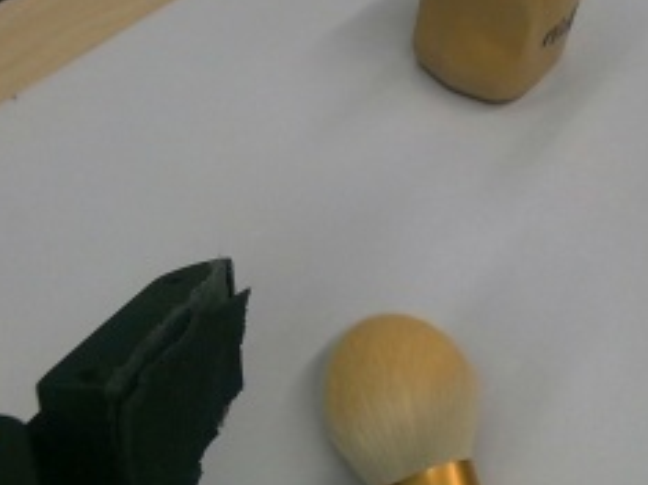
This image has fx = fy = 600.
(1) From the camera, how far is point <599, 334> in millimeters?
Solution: 209
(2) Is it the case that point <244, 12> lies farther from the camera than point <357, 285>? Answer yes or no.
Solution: Yes.
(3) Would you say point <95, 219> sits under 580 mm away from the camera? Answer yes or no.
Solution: Yes.
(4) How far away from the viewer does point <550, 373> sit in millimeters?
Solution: 202
